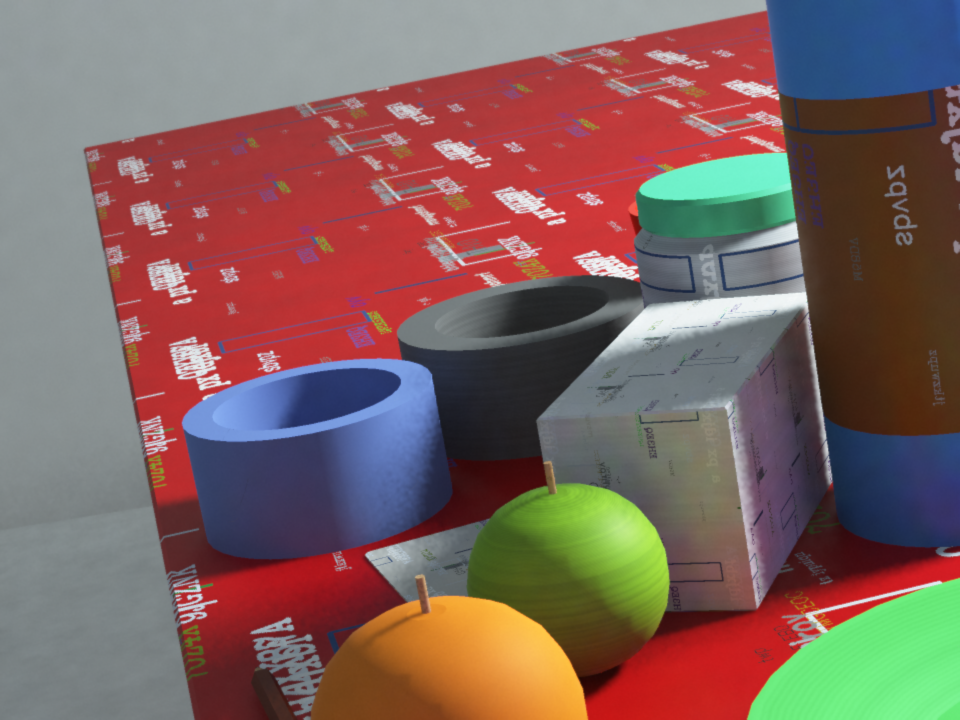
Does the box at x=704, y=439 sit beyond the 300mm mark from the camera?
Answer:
Yes
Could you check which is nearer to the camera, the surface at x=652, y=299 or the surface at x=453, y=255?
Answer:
The surface at x=652, y=299
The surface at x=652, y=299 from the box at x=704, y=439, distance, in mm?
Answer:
164mm
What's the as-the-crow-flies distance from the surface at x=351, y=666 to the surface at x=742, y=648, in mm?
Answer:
169mm
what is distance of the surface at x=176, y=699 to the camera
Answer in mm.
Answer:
2795mm
